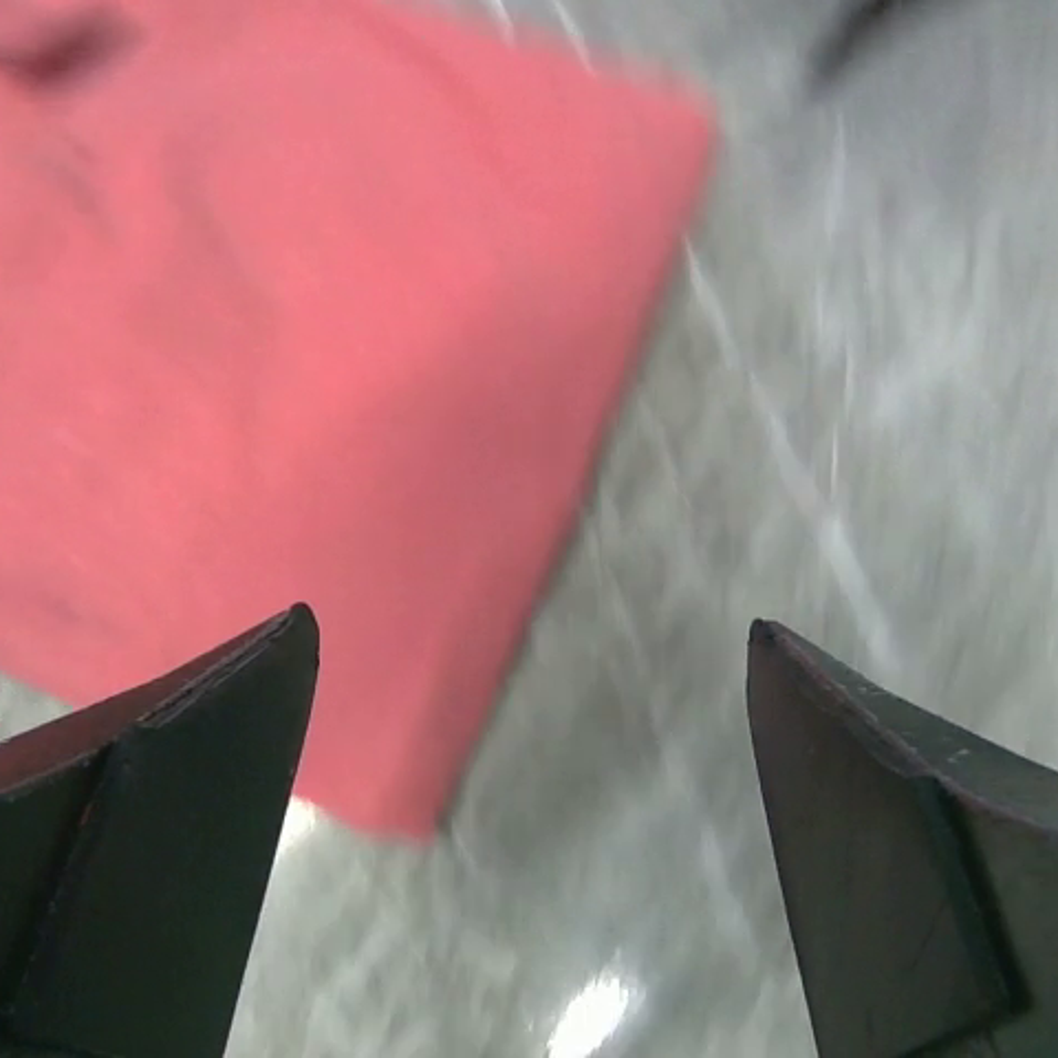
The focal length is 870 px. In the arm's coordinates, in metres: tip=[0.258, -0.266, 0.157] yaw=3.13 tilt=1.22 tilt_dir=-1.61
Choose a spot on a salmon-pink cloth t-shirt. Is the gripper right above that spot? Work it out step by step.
Salmon-pink cloth t-shirt: pixel (261, 296)
Going straight down, the gripper lands at: (506, 728)
Offset right in the image ≈ -0.095 m
Offset up in the image ≈ 0.150 m
Image right, in the arm's axes = (cos(yaw), sin(yaw)) = (cos(3.13), sin(3.13)) = (-1.000, 0.012)
Image up, in the arm's axes = (-sin(yaw), cos(yaw)) = (-0.012, -1.000)
Move = offset right * image right + offset up * image up = -0.095 * (-1.000, 0.012) + 0.150 * (-0.012, -1.000) = (0.093, -0.151) m
New position = tip + move = (0.258, -0.266) + (0.093, -0.151) = (0.351, -0.417) m
Length of the move = sqrt(0.093^2 + (-0.151)^2) = 0.177 m
Lined up (within 0.02 m)? 0.177 >= 0.02, so no
